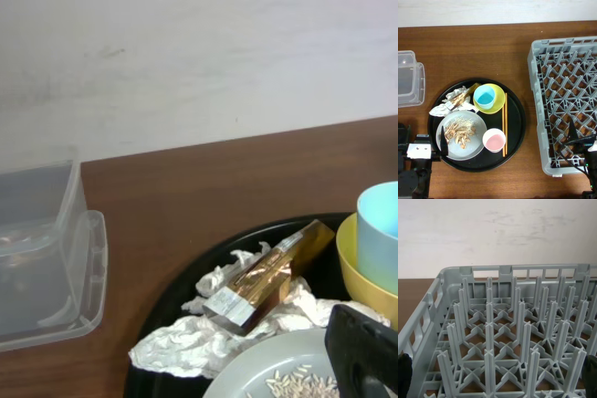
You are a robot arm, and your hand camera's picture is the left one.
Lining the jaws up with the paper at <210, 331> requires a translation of 40 millimetres right and 131 millimetres down.
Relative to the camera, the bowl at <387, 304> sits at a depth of 245 millimetres.
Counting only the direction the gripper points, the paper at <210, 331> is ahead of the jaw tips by 123 millimetres.
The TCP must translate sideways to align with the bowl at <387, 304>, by 160 millimetres right.
